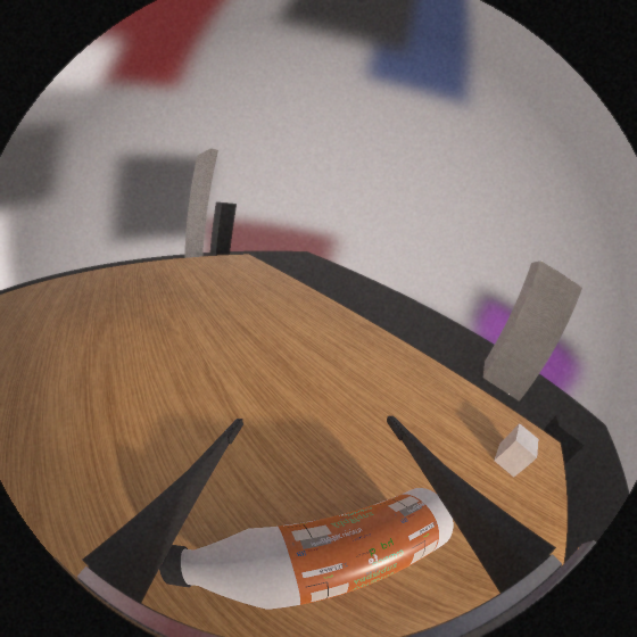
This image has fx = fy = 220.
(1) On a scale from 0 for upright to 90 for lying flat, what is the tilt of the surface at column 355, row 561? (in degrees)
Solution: 78
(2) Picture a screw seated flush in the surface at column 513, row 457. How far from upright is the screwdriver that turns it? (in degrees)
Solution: 90
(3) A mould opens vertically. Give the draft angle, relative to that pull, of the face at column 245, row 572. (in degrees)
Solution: 65
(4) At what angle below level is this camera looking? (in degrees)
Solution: 26
